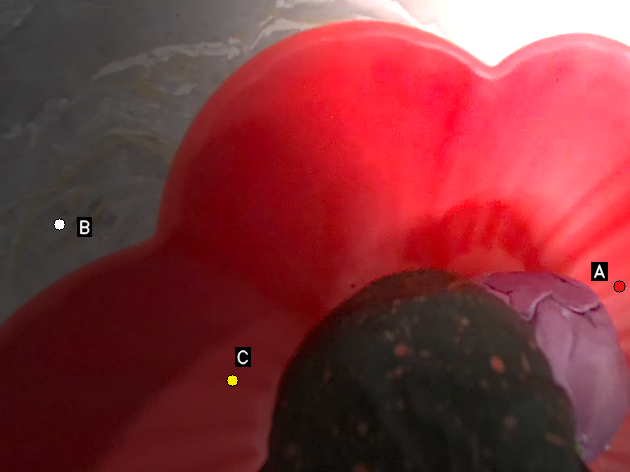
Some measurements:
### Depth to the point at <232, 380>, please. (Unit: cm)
Roughly 13.1 cm.

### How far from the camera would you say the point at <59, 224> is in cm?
Roughly 14.7 cm.

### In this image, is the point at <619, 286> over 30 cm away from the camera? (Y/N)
N.

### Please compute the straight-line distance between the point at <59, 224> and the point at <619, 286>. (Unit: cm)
Roughly 17.5 cm.

